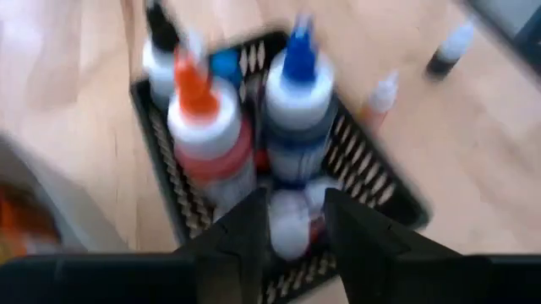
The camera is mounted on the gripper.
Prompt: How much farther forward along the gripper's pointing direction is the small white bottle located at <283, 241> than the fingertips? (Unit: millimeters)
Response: 30 mm

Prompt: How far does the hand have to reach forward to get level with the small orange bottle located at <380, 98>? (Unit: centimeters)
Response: 8.7 cm

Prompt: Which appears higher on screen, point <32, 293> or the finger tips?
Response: the finger tips

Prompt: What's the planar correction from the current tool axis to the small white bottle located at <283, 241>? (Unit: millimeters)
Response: 4 mm left, then 42 mm down

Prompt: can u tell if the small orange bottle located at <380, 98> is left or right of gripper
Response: right

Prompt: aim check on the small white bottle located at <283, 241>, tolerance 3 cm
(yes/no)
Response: no

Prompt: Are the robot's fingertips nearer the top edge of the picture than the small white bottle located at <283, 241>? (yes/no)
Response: yes

